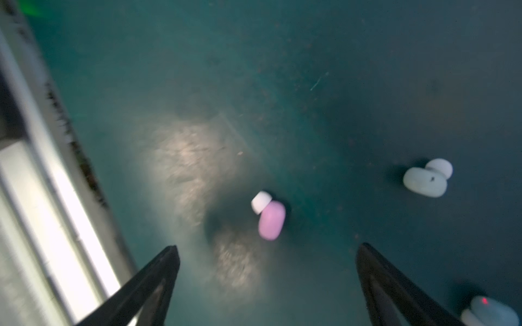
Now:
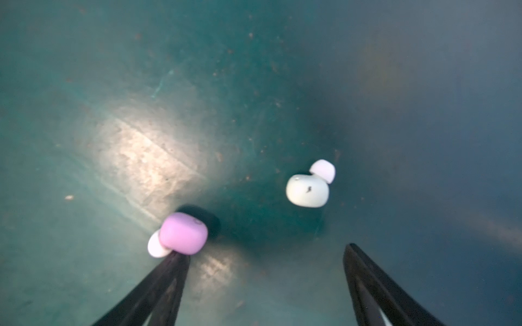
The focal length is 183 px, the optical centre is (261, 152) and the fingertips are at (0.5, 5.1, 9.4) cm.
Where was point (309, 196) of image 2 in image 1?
[431, 185]
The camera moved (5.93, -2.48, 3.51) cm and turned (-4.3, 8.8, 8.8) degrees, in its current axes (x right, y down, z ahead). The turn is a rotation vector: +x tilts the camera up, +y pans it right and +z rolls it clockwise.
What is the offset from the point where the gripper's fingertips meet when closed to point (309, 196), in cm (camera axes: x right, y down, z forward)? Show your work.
In image 1: (431, 185)
Lens distortion: small
With the camera's turn undone = (431, 185) rotated by (4.3, -8.8, -8.8) degrees = (386, 147)
Disparity in x = 386 − 309 = 77 px
Pixels from centre = 386 − 261 = 125 px
Depth = (focal length × move right − pixels from centre × move ahead) / disparity = (183 × 5.93 − 125 × 3.51) / 77 = (1085.19 − 438.75) / 77 = 646.44 / 77 = 8.4 cm
Right of the camera = (x − centre x) × depth / focal length = (309 − 261) × 8.4 / 183 = 2.2 cm
Down from the camera = (y − centre y) × depth / focal length = (196 − 152) × 8.4 / 183 = 2.0 cm
Offset = (right, down, depth) − fingertips = (2.2, 2.0, 8.4) − (0.5, 5.1, 9.4) = (1.7, -3.1, -1.0) cm
Between the fingers? no
